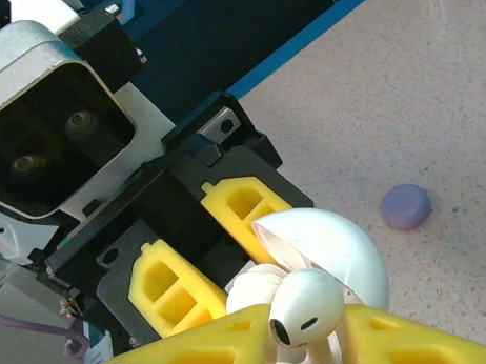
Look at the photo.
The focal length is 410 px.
Compared with the purple blob, does the white earbud @ (308, 304) need the focus ring turned more toward infinity?
A: no B: yes

A: no

Which of the white earbud @ (308, 304) or the purple blob could be slid left, as the camera sees it, without getting any closer to the other?
A: the purple blob B: the white earbud

B: the white earbud

Scanning the image left to right, which of the purple blob or the white earbud @ (308, 304) would the arm reach last?
A: the white earbud B: the purple blob

B: the purple blob

Stretching a string straight from the camera to each, which of the purple blob or the white earbud @ (308, 304) needs less string?
A: the purple blob B: the white earbud

B: the white earbud

